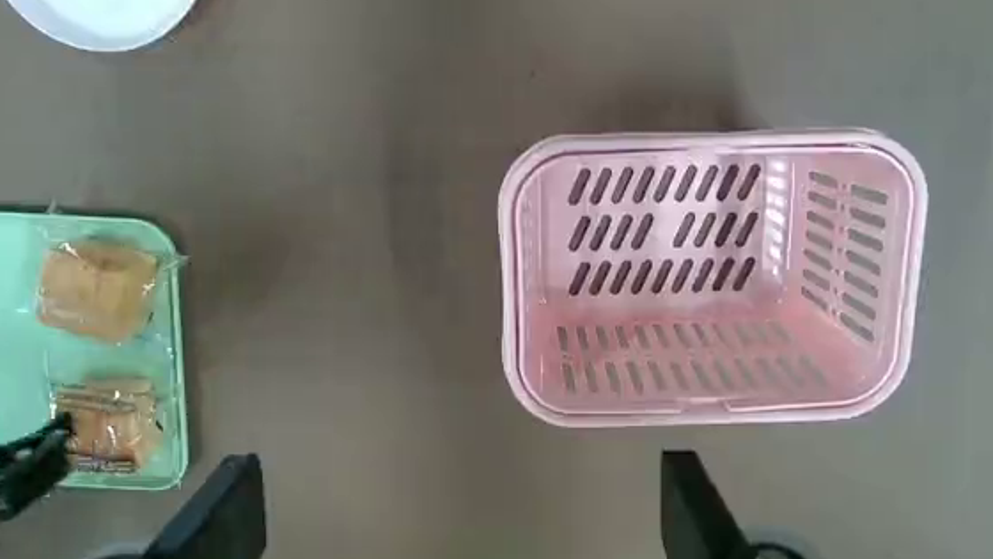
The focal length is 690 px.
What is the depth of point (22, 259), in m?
0.610
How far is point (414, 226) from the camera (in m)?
0.602
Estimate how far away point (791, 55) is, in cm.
56.4
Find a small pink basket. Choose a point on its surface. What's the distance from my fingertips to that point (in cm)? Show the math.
Where the fingertips would meet: at (468, 456), depth ≈ 15.6 cm
Small pink basket: at (722, 275), depth ≈ 60.6 cm
Ahead = object depth − fingertip depth = 60.6 − 15.6 = 45.0 cm
Right of the fingertips ≈ 20.0 cm
Down from the fingertips ≈ -0.2 cm
Distance = √(ahead² + right² + down²) = √(45.0² + 20.0² + (-0.2)²) = 49.2 cm
